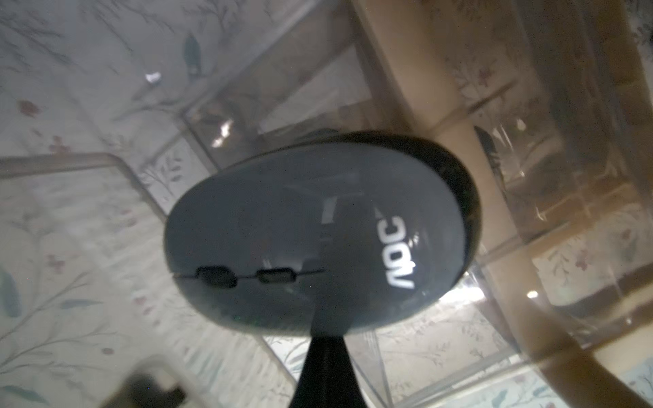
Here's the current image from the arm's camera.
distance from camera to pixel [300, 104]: 15.9 centimeters
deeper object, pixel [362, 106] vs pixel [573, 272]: pixel [573, 272]
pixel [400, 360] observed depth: 19.7 centimeters
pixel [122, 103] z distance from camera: 14.7 centimeters
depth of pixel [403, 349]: 19.6 centimeters
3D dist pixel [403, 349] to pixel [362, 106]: 18.9 centimeters
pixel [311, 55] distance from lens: 15.6 centimeters
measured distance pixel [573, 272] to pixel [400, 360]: 17.3 centimeters
